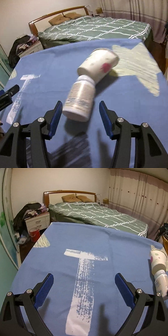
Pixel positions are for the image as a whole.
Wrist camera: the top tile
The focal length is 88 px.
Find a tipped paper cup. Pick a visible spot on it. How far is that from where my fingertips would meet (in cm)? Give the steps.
Where the fingertips would meet: pixel (81, 105), depth ≈ 12.9 cm
Tipped paper cup: pixel (99, 65), depth ≈ 17.6 cm
Forward = object depth - fingertip depth = 17.6 - 12.9 = 4.7 cm
Right of the fingertips ≈ 3.8 cm
Down from the fingertips ≈ -6.8 cm
Straight-line distance = sqrt(forward^2 + right^2 + down^2) = sqrt(4.7^2 + 3.8^2 + (-6.8)^2) = 9.1 cm
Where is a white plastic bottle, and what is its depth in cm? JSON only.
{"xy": [80, 99], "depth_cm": 14.1}
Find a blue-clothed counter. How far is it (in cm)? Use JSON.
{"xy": [124, 102], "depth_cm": 16.0}
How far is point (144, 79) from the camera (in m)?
0.182
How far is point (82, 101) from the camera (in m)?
0.140
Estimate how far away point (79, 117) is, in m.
0.134
